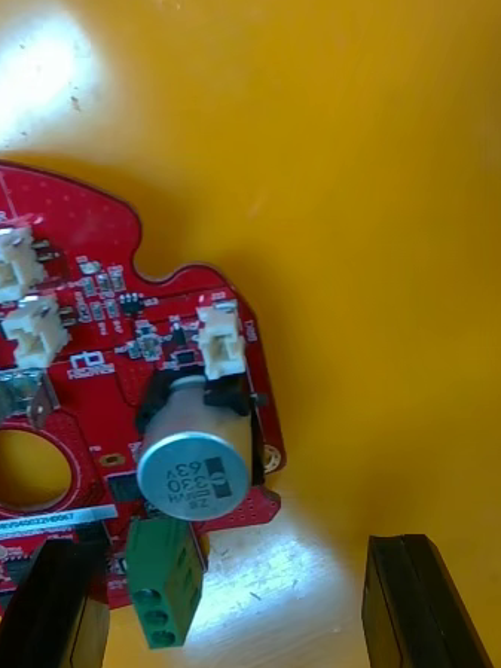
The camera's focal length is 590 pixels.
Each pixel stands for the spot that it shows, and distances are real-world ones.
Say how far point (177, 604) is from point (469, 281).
7.2 centimetres
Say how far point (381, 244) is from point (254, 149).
2.6 centimetres
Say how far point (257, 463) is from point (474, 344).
4.2 centimetres
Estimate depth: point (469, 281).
9.7 centimetres
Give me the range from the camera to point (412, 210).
9.3 centimetres
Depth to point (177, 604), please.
10.1 centimetres
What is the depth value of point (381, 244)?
9.5 centimetres
